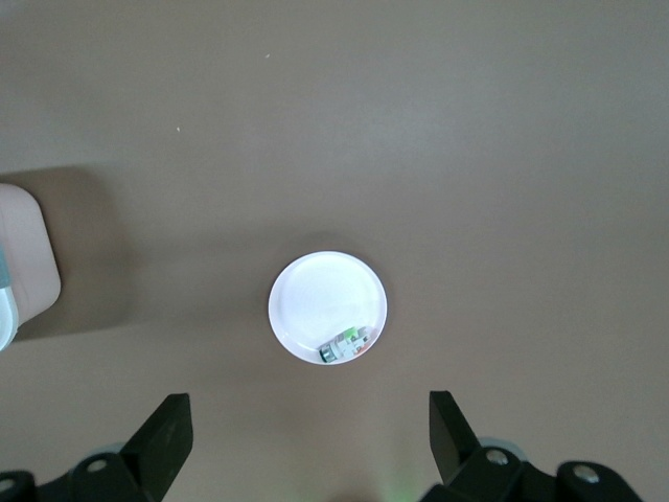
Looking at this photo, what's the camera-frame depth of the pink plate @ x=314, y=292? 640 millimeters
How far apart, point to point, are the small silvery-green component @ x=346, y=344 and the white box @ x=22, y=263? 461 millimeters
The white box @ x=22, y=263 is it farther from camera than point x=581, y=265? No
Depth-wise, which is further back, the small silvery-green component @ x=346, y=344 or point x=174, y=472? The small silvery-green component @ x=346, y=344
